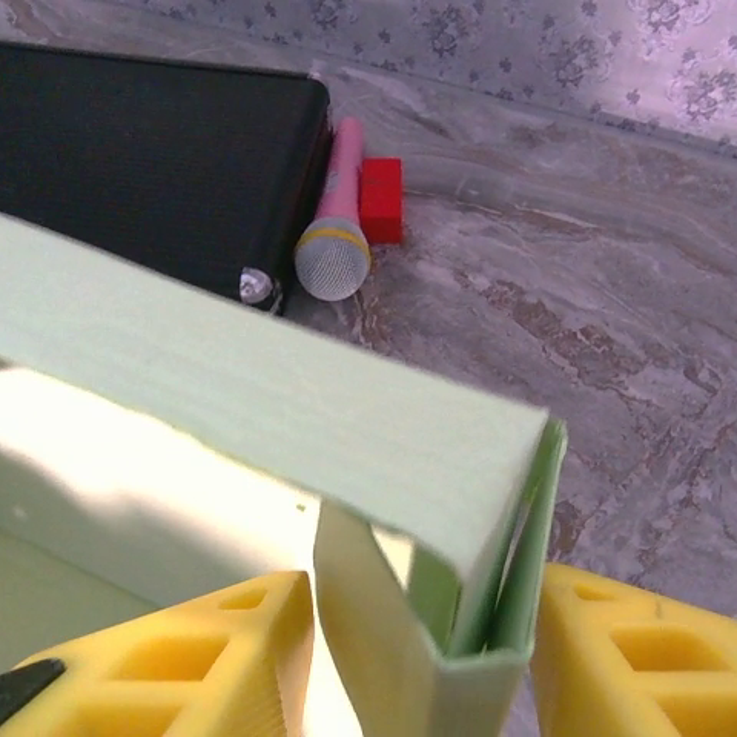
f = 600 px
Q1. How far do the fingertips need to slide left or right to match up with the red block located at x=378, y=172?
A1. Left: 1.0 inches

Q2. How far are the gripper fingertips from the pink toy microphone located at x=330, y=252?
A2. About 12.6 inches

Q3. wrist camera vertical offset from the gripper axis to the red block located at x=378, y=172
A3. Up: 0.5 inches

